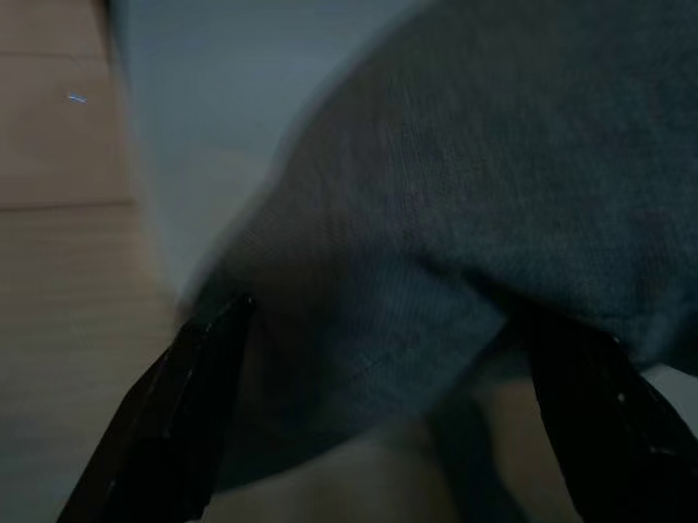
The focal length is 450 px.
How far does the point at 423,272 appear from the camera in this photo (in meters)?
0.09

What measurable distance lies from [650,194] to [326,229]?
6.0 cm

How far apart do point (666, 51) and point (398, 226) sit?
2.22 inches

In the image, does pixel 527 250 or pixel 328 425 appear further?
pixel 328 425

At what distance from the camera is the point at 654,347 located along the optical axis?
7.5 cm

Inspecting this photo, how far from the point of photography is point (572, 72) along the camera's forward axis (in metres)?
0.09

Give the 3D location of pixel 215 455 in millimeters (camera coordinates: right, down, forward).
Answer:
(-26, 38, 85)

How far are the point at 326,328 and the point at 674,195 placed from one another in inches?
2.70

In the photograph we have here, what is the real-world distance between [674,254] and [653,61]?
35 mm

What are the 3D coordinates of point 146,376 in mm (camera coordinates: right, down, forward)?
(-35, 20, 76)

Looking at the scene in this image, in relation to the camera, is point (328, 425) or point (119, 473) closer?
point (119, 473)

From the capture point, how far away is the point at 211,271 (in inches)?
4.56

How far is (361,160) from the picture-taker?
9.8 cm

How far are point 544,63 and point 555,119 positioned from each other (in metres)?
0.01

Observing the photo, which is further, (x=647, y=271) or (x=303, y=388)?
(x=303, y=388)

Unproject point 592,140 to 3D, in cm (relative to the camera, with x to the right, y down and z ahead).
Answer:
(4.4, -2.2, 8.0)

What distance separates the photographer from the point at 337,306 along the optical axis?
0.10 meters

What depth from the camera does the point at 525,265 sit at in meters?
0.08

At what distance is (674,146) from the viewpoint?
0.07 metres

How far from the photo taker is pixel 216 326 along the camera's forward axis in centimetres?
8.5
